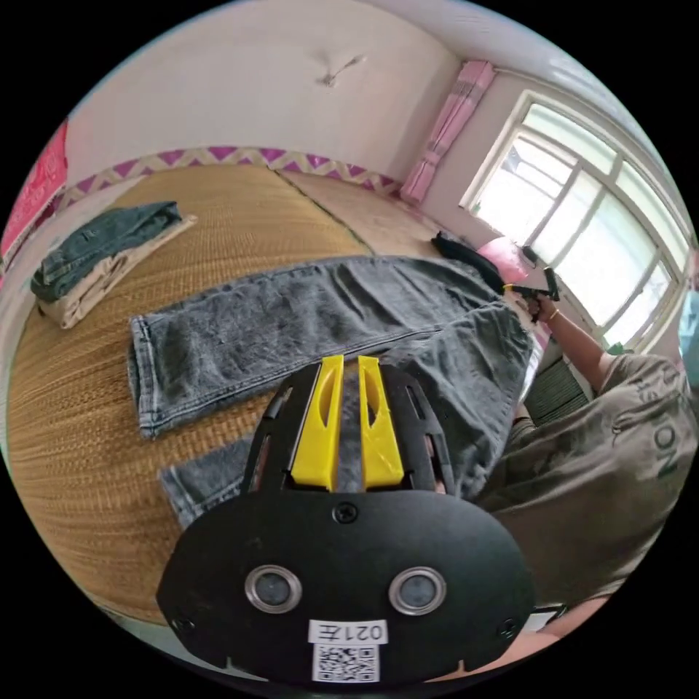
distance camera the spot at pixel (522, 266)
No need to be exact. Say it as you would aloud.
One hundred thirty-two centimetres
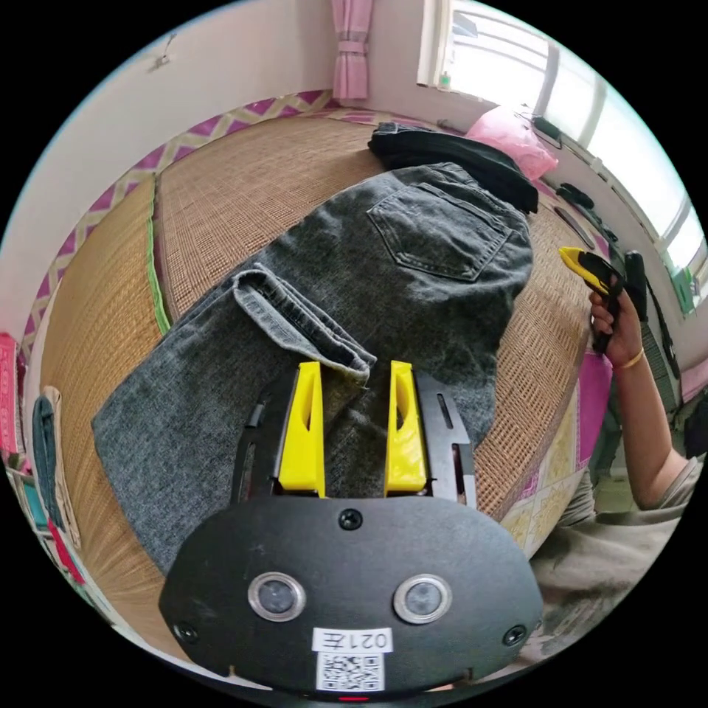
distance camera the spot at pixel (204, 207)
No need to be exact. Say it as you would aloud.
Forty-one centimetres
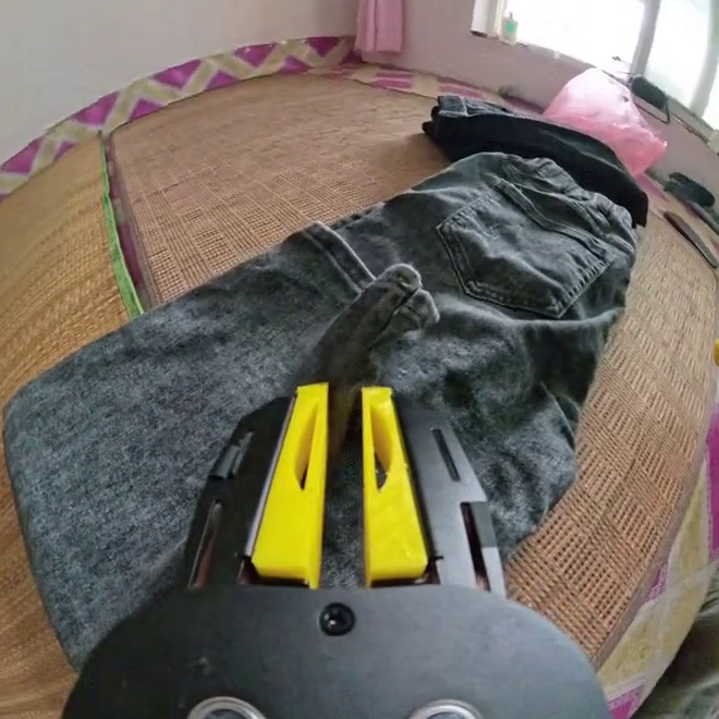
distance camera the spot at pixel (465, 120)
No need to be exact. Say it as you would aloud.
Fifty-eight centimetres
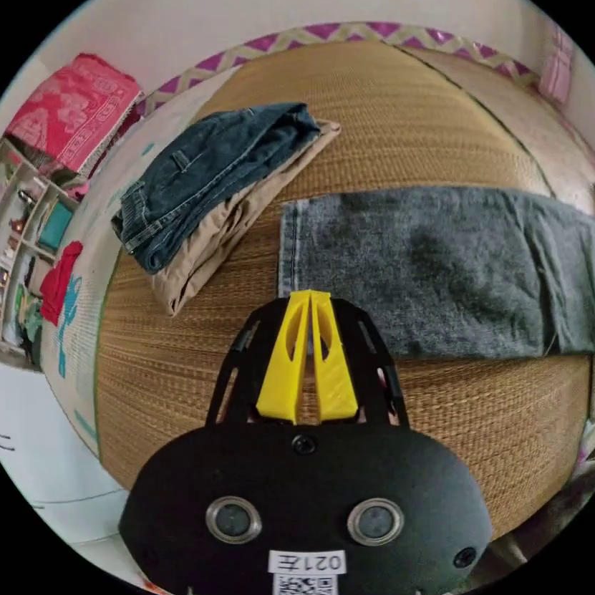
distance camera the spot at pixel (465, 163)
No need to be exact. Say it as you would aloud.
Twenty-eight centimetres
